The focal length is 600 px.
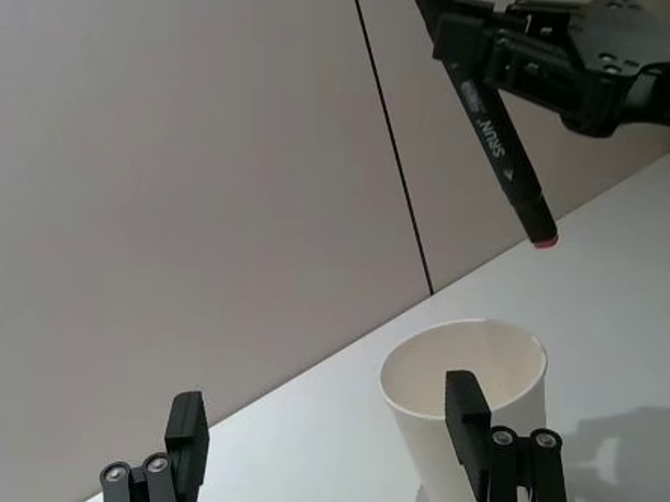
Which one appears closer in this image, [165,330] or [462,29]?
[462,29]

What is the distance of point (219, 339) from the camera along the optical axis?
0.553 metres

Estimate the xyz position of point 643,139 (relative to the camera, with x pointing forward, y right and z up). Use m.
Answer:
(0.849, 0.433, 0.157)

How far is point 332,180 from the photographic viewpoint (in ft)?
1.922

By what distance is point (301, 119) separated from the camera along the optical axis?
55.0 cm

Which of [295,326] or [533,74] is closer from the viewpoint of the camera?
[533,74]

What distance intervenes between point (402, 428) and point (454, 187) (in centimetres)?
41.4

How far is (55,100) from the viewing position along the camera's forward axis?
42.3 cm

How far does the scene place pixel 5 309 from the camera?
437mm

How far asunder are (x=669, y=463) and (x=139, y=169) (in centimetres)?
42.2

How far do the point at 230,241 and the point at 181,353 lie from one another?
0.109m

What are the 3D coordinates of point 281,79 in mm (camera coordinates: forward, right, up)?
(527, -49, 155)

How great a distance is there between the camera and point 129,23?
1.446 feet

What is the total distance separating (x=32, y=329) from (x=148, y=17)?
261mm

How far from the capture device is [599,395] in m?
0.443

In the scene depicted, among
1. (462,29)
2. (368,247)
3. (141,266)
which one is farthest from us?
(368,247)

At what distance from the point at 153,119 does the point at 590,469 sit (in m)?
0.400

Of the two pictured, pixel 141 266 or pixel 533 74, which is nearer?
pixel 533 74

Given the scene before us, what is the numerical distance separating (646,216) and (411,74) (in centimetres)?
31.4

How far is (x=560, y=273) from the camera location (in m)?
0.620

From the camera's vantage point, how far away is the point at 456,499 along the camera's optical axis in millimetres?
329

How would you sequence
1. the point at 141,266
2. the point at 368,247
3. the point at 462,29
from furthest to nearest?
the point at 368,247, the point at 141,266, the point at 462,29

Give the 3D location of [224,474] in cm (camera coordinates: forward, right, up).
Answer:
(47.9, -8.9, -17.8)
